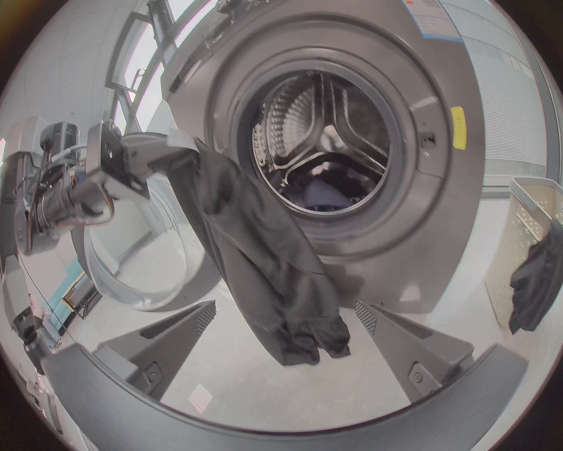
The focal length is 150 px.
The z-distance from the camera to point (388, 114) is 14.1 centimeters.
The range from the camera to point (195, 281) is 32.6 centimeters.
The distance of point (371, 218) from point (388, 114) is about 16.4 centimeters.
